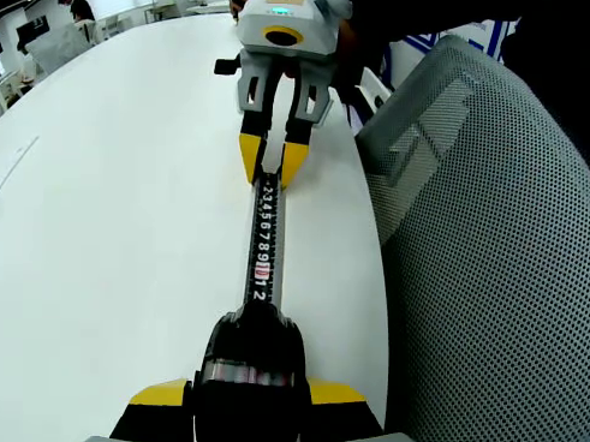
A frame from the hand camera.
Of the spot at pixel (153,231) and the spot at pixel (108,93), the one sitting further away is the spot at pixel (108,93).
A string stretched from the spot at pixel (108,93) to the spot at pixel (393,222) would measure 57.1 cm.
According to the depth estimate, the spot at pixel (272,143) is 29.3 cm from the camera.
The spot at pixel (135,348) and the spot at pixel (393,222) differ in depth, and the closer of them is the spot at pixel (135,348).
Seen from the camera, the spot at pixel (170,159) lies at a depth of 26.1 cm.
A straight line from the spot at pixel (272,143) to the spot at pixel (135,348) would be 25.3 cm long.
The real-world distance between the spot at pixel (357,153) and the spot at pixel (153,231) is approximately 24.6 cm.
